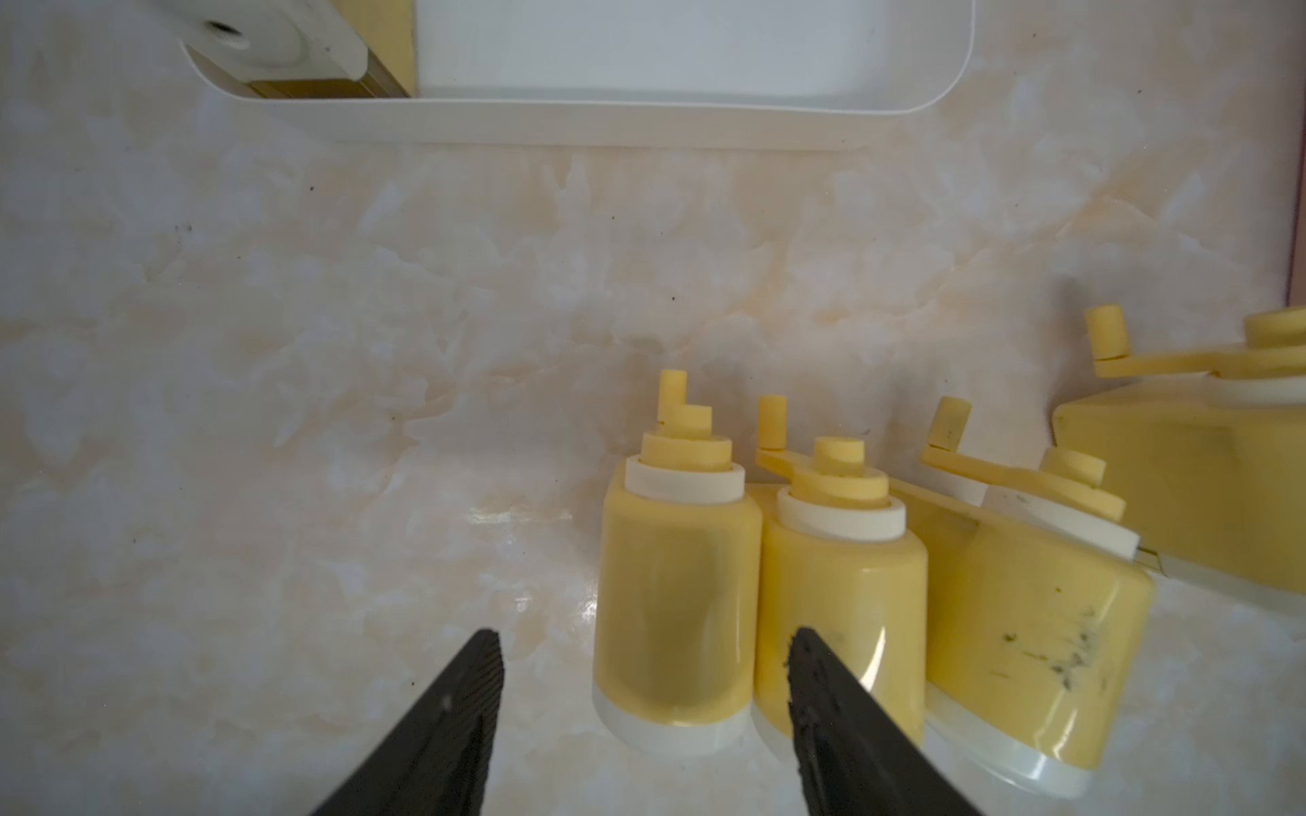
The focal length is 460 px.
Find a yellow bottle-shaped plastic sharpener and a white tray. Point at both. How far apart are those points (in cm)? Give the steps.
Yellow bottle-shaped plastic sharpener: at (682, 522), depth ≈ 11.5 cm
White tray: at (532, 72), depth ≈ 19.0 cm
Gap across the image ≈ 16.6 cm
Depth gap = 19.0 - 11.5 = 7.5 cm
Total distance = sqrt(gap across the image^2 + depth gap^2) = sqrt(16.6^2 + 7.5^2) = 18.2 cm
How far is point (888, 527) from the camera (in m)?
0.12
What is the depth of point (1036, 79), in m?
0.20
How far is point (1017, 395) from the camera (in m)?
0.20
